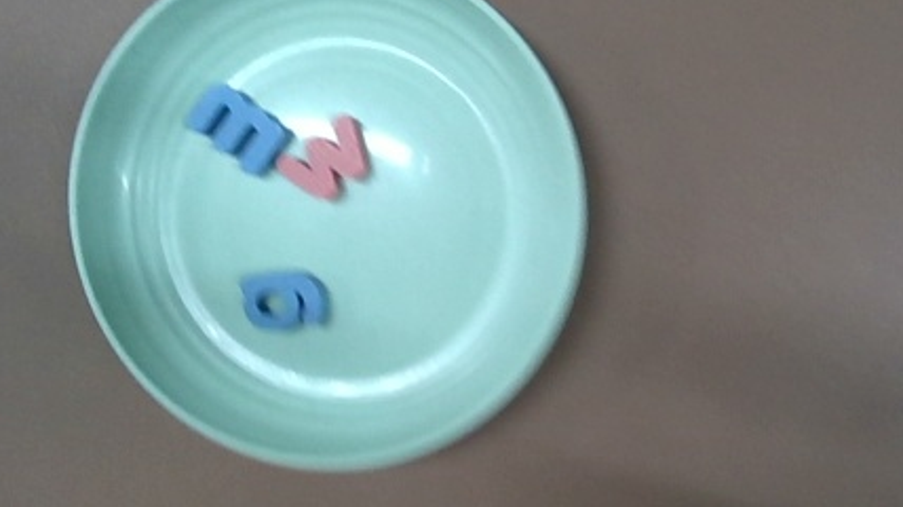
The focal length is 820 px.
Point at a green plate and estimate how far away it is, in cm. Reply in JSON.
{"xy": [522, 98], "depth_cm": 31.3}
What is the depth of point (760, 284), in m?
0.33
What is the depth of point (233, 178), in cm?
33.2
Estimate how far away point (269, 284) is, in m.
0.33
